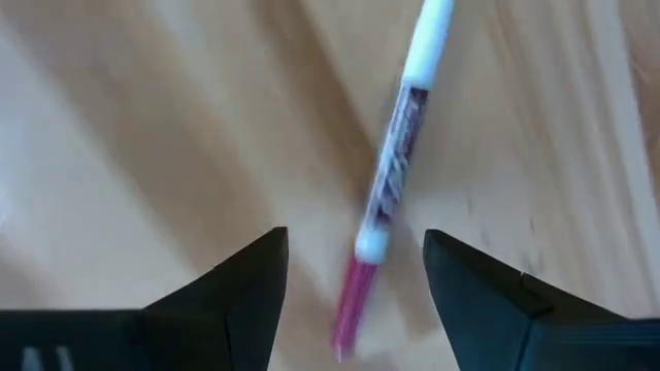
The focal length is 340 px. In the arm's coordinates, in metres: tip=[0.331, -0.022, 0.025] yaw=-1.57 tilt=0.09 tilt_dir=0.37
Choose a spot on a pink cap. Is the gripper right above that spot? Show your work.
Pink cap: at (355, 303)
Spot straight below the gripper: (361, 231)
Gap right in the image ≈ -0.002 m
Gap up in the image ≈ -0.033 m
Image right, in the arm's axes = (cos(yaw), sin(yaw)) = (cos(-1.57), sin(-1.57)) = (0.001, -1.000)
Image up, in the arm's axes = (-sin(yaw), cos(yaw)) = (1.000, 0.001)
Move = gap right × image right + gap up × image up = -0.002 × (0.001, -1.000) + (-0.033) × (1.000, 0.001) = (-0.033, 0.002) m
Target = tip + move = (0.331, -0.022) + (-0.033, 0.002) = (0.298, -0.020) m
Length of the move = √((-0.033)² + 0.002²) = 0.033 m
Lined up (within 0.02 m)? 0.033 ≥ 0.02, so no
